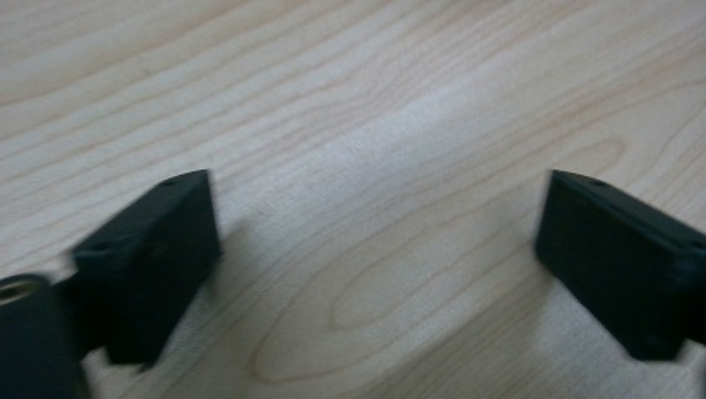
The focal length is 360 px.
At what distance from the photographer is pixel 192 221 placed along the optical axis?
7.6cm

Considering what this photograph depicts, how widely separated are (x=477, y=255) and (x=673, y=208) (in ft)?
0.203

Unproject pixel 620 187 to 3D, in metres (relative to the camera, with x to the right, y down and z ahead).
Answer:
(0.080, -0.004, 0.108)

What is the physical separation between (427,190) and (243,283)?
0.057 m

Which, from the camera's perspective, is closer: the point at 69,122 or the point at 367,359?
the point at 367,359

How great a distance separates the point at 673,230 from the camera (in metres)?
0.061

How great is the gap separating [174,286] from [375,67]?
94 millimetres

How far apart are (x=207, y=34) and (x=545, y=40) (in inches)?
4.88

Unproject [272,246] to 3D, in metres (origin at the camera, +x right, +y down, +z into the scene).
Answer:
(-0.022, 0.013, 0.099)

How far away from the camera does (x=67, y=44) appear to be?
0.421ft

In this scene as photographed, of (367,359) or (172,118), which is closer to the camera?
(367,359)

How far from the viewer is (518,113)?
0.118m

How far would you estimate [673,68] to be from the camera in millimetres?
127

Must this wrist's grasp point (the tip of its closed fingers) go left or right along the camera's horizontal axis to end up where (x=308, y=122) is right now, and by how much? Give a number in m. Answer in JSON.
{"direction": "left", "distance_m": 0.024}

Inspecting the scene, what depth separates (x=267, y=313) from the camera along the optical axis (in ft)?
0.301

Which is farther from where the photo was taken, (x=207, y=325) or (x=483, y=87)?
(x=483, y=87)

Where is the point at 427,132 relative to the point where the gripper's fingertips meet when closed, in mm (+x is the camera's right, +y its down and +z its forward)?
(14, -23, 3)

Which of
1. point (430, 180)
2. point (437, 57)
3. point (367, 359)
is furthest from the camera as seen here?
point (437, 57)

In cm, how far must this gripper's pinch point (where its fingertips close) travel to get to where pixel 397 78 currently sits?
4.5

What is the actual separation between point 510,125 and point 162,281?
0.107m

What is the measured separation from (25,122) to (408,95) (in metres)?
0.123

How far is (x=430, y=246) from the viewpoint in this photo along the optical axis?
9.9 centimetres

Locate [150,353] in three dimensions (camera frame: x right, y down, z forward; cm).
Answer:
(-3.5, 2.7, 6.3)

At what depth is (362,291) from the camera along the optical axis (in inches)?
3.71

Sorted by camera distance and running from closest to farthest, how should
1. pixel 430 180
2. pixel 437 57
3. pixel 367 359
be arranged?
pixel 367 359, pixel 430 180, pixel 437 57

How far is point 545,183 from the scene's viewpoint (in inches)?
4.25

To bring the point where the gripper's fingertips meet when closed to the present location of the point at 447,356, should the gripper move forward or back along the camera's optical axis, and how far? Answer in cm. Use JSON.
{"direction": "back", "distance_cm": 2.3}
